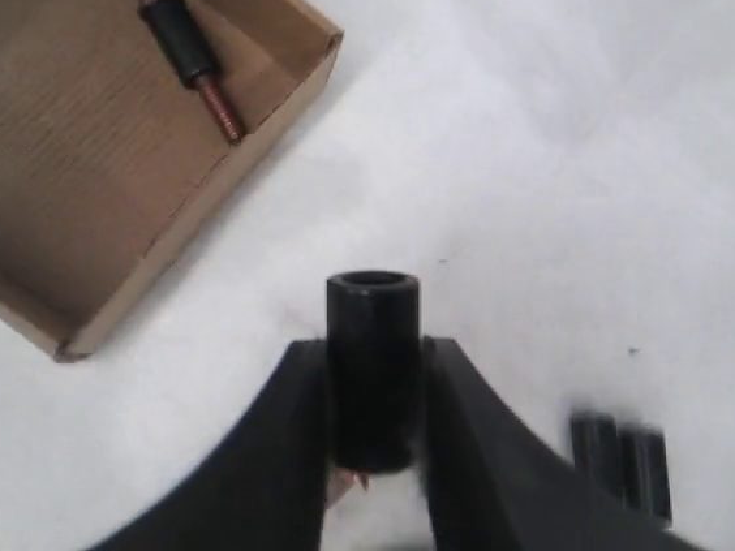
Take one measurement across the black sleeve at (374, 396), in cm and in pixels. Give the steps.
Physical size ≈ 3.4 cm
Endpoints: (374, 271), (374, 473)
Size in pixels = 473 - 271 = 202 px
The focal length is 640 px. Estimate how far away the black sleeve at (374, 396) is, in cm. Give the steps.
Depth = focal length * physical size / size in pixels = 640 * 3.4 / 202 = 10.8 cm
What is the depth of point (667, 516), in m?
0.249
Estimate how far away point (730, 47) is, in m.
0.305
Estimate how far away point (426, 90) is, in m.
0.271
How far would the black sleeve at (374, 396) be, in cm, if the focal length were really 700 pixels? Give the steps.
Depth = focal length * physical size / size in pixels = 700 * 3.4 / 202 = 11.8 cm
